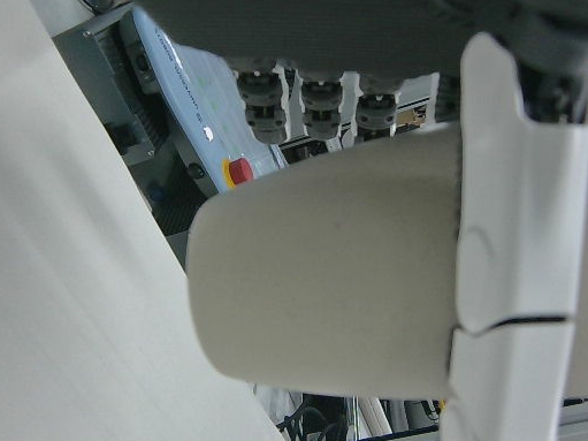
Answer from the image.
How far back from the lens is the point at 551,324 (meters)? 0.080m, roughly.
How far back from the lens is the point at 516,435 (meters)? 0.086m, roughly.
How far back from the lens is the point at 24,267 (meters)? 0.273m, roughly.
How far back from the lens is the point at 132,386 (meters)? 0.331m, roughly.
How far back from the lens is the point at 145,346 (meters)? 0.353m, roughly.
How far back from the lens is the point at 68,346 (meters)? 0.288m, roughly.
